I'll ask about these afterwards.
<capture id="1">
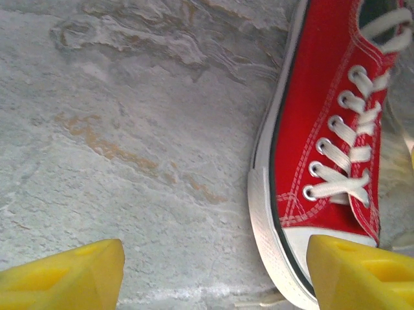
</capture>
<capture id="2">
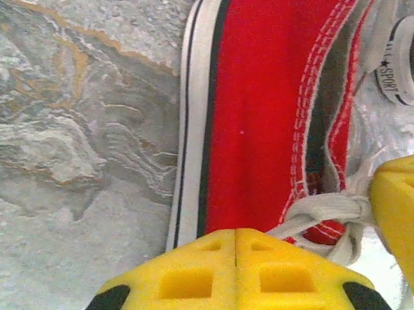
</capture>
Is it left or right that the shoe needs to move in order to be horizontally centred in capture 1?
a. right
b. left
b.
